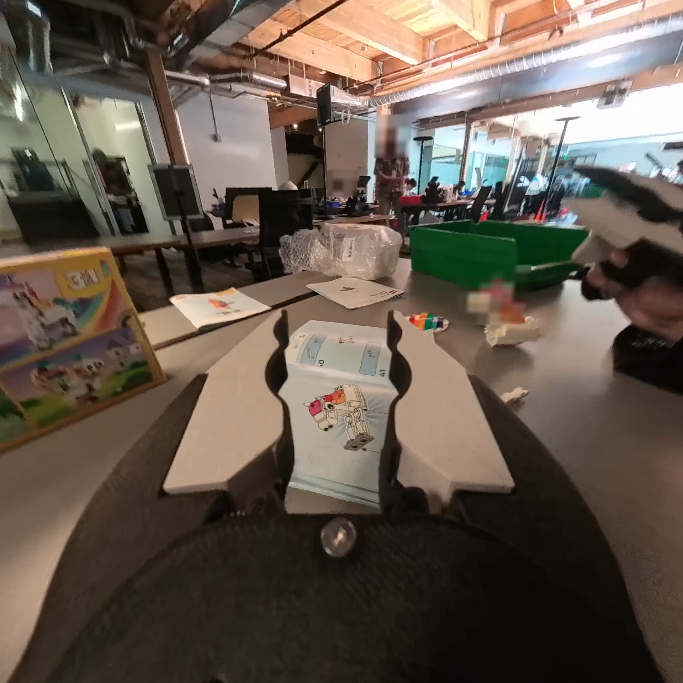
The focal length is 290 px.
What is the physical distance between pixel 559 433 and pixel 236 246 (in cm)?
288.1

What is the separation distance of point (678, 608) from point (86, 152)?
6.668m

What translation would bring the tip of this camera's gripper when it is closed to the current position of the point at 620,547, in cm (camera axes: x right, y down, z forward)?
(15.5, 13.0, 0.7)

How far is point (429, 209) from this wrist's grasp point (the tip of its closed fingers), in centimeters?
475.8

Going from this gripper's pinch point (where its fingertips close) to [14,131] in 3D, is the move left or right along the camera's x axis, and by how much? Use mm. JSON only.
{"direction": "left", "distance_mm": 4411}

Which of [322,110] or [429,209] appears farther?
[429,209]

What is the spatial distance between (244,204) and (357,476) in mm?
2752

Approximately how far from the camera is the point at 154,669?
3.7 cm

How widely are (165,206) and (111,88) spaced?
4.214 m

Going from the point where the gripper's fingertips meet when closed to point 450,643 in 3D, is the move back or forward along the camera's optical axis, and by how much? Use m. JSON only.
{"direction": "back", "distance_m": 0.113}

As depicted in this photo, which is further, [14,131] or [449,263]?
[14,131]

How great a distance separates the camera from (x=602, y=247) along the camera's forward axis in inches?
10.36

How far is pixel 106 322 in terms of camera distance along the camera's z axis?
0.263 m

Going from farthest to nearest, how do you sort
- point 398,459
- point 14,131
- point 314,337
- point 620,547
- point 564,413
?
point 14,131, point 314,337, point 564,413, point 620,547, point 398,459

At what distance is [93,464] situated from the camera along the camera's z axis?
8.79 inches

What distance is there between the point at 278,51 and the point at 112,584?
6.534 metres

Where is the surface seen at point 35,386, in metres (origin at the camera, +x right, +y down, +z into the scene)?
(-0.255, 0.038, 0.239)

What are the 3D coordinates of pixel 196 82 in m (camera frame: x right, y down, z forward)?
(-2.149, -3.827, 4.237)

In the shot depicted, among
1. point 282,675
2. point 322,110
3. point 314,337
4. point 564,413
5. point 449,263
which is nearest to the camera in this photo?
point 282,675

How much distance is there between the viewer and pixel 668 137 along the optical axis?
14.488 ft

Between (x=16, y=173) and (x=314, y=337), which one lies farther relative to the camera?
(x=16, y=173)

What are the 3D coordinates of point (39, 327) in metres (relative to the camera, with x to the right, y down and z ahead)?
(-0.244, -0.012, 0.231)

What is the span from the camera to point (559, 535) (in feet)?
0.177

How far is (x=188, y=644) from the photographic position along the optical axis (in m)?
0.039

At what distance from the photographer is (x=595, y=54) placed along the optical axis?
4189 millimetres

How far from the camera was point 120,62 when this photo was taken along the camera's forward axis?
366.7 centimetres

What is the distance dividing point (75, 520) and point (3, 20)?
17.301ft
